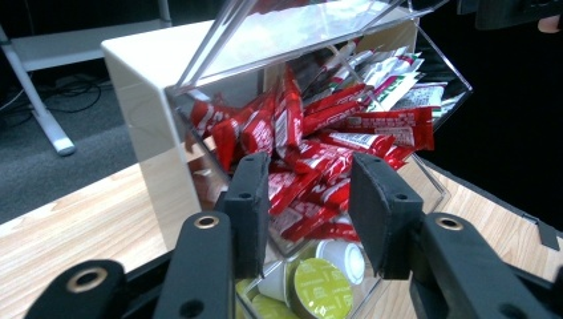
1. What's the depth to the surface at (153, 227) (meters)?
0.35 m
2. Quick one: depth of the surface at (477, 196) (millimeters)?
455 mm
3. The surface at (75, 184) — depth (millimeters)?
1192 mm
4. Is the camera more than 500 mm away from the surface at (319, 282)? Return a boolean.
False
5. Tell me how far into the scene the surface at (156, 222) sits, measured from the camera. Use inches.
14 in
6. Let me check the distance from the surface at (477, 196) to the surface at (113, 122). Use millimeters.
1634 mm
